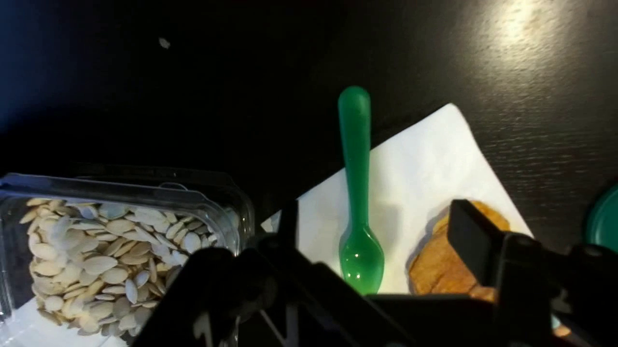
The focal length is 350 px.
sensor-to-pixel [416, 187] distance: 258 millimeters
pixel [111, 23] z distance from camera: 265 millimeters
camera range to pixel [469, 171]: 250 millimeters
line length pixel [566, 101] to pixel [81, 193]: 323 millimeters
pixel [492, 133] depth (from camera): 243 millimeters
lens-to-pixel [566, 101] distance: 231 millimeters
